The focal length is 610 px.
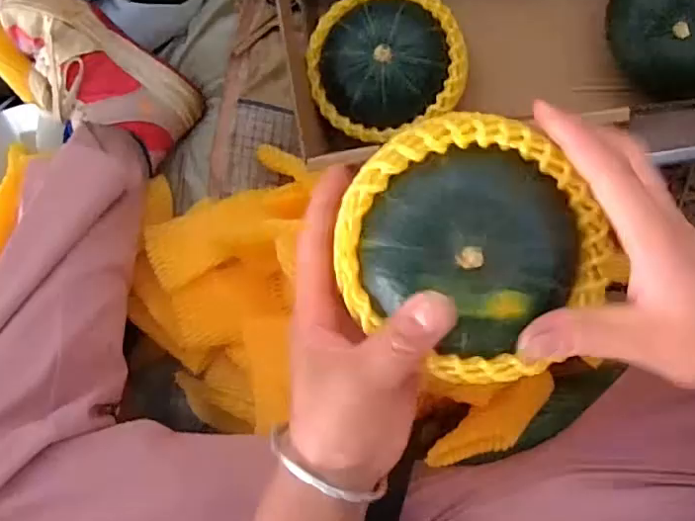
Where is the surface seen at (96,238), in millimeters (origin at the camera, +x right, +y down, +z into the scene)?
(-206, -16, 465)

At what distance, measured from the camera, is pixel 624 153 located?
0.811 ft

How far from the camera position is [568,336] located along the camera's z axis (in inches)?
9.77

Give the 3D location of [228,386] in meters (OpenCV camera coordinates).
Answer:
(-0.117, 0.120, 0.573)

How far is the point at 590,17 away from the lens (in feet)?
1.395

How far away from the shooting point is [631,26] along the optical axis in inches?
14.73

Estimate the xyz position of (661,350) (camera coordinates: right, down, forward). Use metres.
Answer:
(0.132, 0.040, 0.233)

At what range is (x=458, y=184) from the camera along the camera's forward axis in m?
0.263

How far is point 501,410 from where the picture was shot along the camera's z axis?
1.345 feet

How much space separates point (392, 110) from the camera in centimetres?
42.1

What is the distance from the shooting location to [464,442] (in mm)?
377

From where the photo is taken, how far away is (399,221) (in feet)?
0.879
